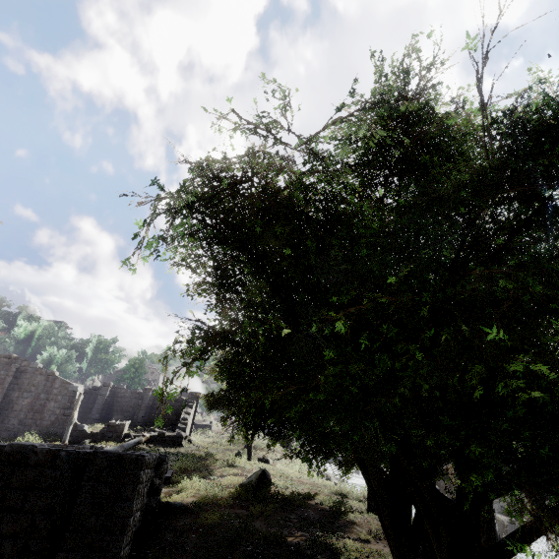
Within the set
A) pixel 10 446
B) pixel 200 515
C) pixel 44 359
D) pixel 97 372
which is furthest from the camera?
pixel 97 372

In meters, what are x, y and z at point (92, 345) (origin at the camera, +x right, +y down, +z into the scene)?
(-37.58, 13.30, 64.55)

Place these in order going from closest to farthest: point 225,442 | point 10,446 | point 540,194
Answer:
point 540,194, point 10,446, point 225,442

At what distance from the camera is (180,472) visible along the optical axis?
1850 centimetres

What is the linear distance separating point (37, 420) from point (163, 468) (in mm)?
19581

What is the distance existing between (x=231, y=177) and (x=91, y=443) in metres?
26.0

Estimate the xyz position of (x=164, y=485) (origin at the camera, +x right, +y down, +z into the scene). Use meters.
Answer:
(-5.80, 10.48, 16.15)

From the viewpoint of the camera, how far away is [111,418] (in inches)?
1293

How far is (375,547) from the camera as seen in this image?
36.1 ft

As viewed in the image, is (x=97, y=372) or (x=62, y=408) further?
(x=97, y=372)

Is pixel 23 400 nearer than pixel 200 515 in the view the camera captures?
No

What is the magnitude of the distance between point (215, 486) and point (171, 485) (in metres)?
2.20

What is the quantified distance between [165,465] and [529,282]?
555 inches

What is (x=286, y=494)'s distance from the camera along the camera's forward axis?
15323mm

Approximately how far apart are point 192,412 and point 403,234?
116ft

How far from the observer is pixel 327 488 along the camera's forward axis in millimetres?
18795

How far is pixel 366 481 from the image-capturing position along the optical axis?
505 centimetres

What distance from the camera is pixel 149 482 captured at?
36.4ft

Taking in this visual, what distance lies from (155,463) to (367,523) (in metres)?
8.99

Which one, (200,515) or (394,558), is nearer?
(394,558)

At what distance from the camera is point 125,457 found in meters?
8.28

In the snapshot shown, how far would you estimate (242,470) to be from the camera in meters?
19.8

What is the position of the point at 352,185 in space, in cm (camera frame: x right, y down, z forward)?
(75, -96, 319)
